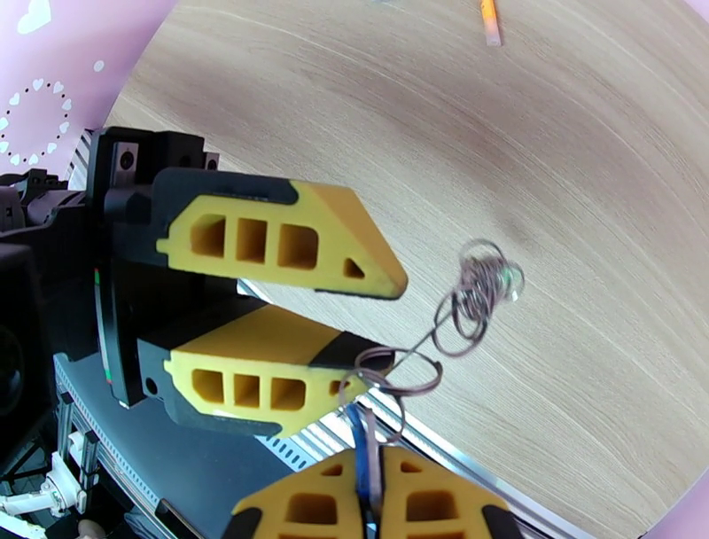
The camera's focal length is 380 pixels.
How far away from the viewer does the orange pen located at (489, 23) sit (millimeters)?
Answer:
312 millimeters
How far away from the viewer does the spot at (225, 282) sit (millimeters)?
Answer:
140 millimeters
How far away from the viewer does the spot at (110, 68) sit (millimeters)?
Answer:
467 millimeters
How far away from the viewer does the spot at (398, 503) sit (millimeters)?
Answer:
64 millimeters
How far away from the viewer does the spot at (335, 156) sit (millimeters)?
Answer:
378 millimeters
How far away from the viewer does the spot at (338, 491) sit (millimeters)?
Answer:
68 millimeters
